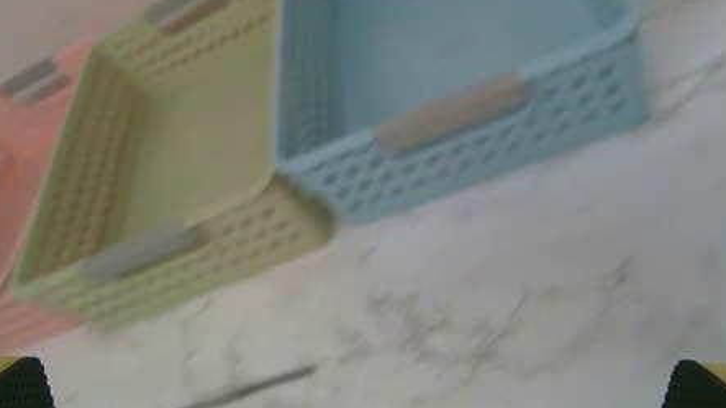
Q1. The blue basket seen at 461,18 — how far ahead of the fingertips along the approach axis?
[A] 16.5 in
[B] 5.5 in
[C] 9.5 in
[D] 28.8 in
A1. [A] 16.5 in

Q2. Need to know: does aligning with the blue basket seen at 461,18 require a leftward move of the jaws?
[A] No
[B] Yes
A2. [A] No

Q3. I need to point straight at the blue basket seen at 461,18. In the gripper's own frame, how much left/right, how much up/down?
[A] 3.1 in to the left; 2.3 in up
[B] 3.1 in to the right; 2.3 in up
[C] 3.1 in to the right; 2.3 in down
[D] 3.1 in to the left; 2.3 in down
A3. [C] 3.1 in to the right; 2.3 in down

